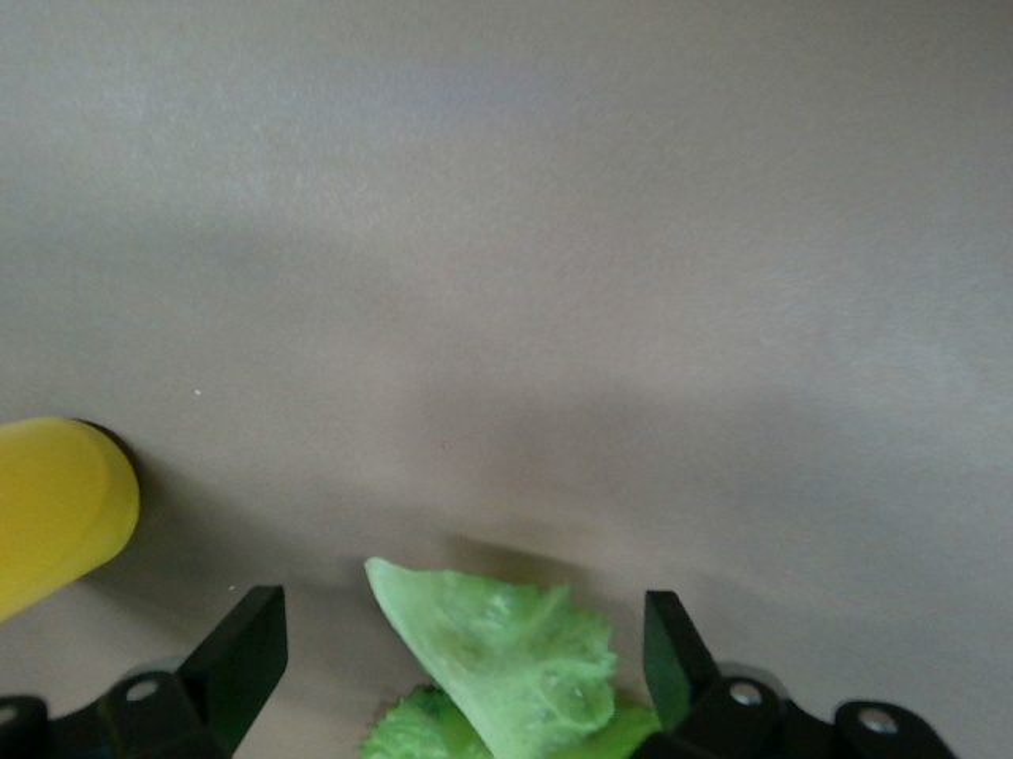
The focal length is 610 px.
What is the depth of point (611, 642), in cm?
18.7
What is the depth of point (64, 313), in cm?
18.0
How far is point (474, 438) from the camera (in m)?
0.180
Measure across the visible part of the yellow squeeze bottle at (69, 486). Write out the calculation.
Physical size ≈ 4.7 cm
Opposite edges: (69, 419), (69, 582)
Apparent size = 582 − 419 = 163 px
